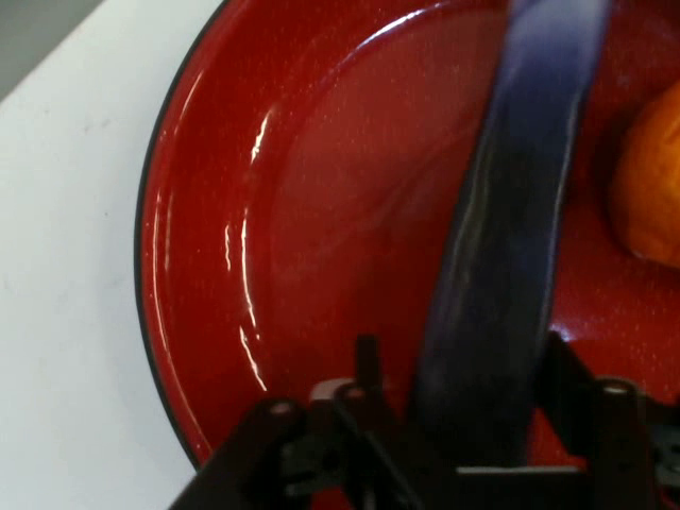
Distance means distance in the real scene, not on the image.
I'm wondering how far point (464,159) is from point (349,252). Roughly is fine. Write numbers in words. fifty-three millimetres
I'm wondering how far point (256,190) is from point (77,260). Roughly is fine. Write numbers in words. seventy-seven millimetres
I'm wondering how far point (440,103) is from point (275,224). Roughly is fine. Write numbers in words. seventy-five millimetres
Tell me the distance between the camera and point (440,103). Roughly is fine. Write numbers in words. two hundred thirty-five millimetres
What's the camera depth reading for point (275,224)? Roughly is fine. Write numbers in words. two hundred thirty-seven millimetres
